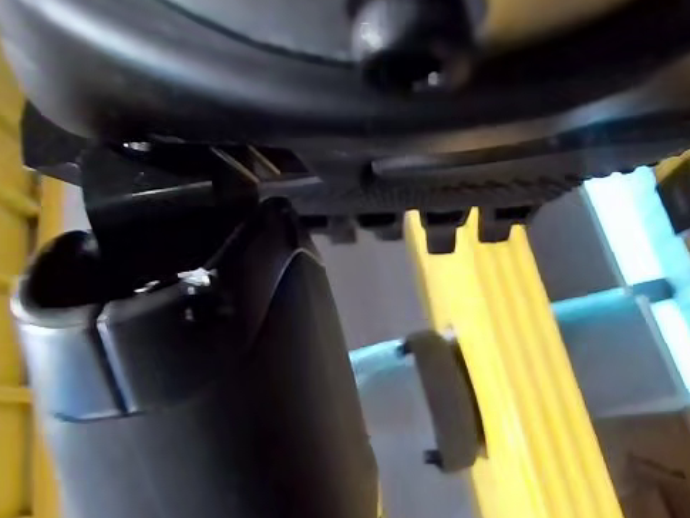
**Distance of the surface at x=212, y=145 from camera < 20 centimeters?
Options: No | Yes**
Yes

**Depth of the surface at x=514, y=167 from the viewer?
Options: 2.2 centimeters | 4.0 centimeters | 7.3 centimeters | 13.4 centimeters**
7.3 centimeters

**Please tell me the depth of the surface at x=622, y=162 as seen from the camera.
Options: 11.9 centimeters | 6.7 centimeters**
6.7 centimeters

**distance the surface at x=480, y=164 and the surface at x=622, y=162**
2.2 centimeters.

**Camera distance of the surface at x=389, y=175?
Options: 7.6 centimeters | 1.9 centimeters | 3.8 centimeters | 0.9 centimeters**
7.6 centimeters

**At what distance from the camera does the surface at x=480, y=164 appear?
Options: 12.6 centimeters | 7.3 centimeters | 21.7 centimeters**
7.3 centimeters

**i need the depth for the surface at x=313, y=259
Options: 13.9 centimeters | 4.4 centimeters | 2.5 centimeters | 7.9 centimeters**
7.9 centimeters

